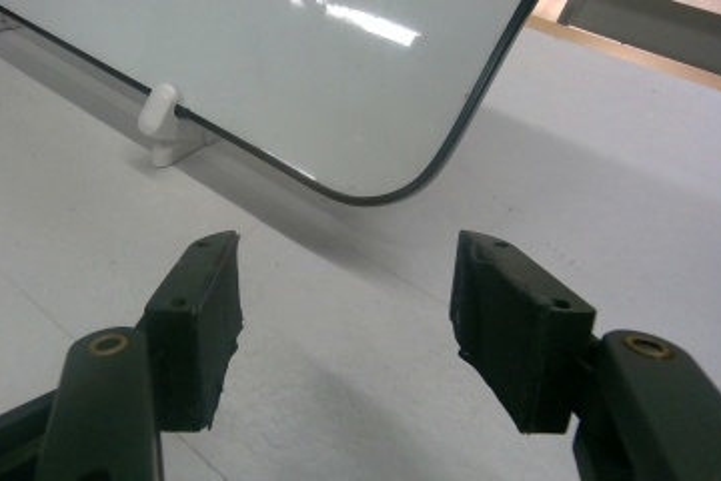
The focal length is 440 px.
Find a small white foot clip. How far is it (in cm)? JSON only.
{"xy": [179, 135], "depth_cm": 19.0}
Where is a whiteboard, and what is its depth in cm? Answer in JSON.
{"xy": [341, 83], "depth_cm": 15.5}
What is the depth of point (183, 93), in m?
0.181
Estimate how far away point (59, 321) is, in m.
0.144
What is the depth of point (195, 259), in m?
0.086
